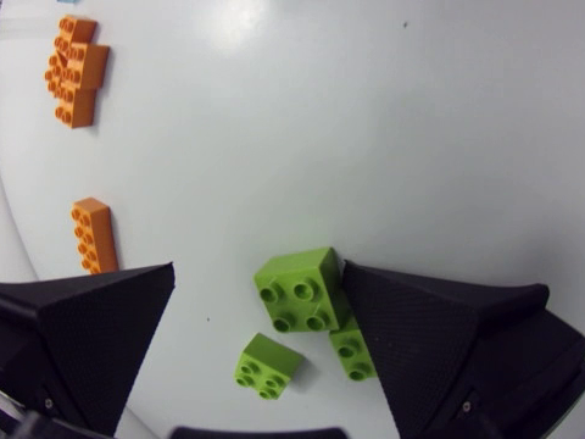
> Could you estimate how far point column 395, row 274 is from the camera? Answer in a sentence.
The estimated depth of point column 395, row 274 from the camera is 8.3 centimeters.
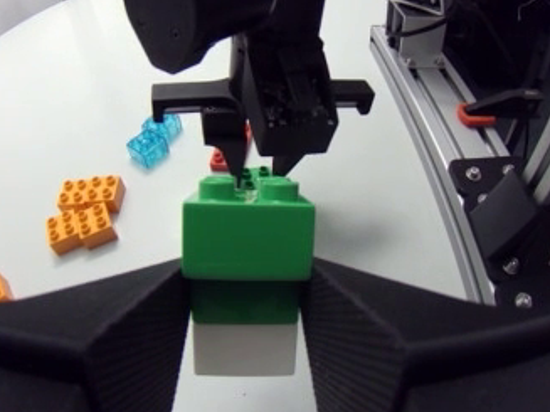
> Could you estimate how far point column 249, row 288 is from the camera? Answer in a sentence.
The estimated depth of point column 249, row 288 from the camera is 10.7 centimeters.
